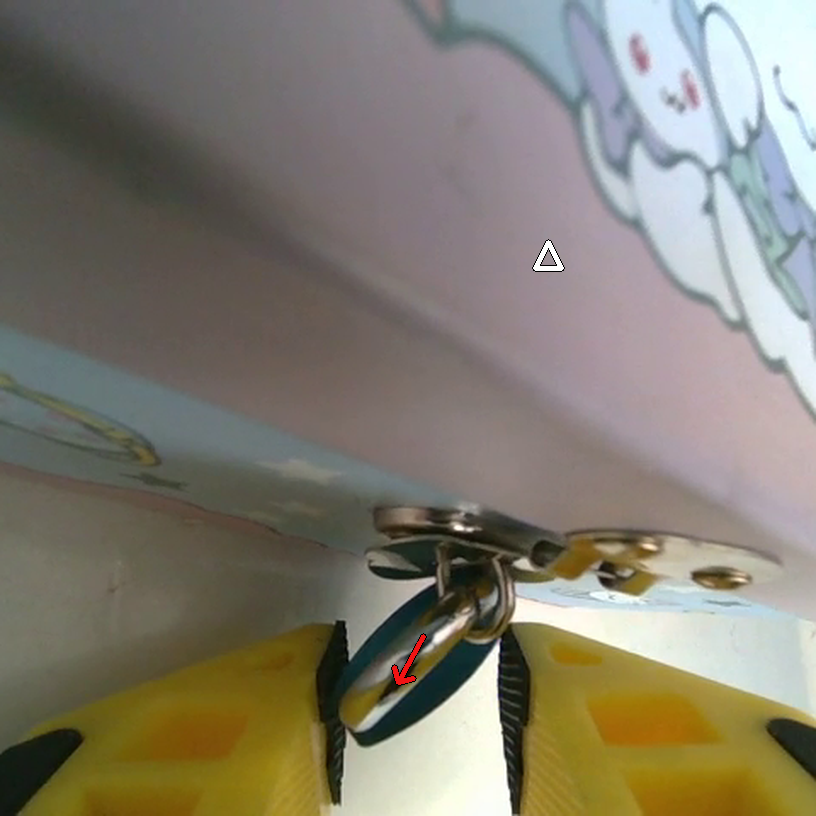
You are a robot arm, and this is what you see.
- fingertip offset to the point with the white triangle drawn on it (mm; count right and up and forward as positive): [6, 63, -31]
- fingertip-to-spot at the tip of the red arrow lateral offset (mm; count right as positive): -3
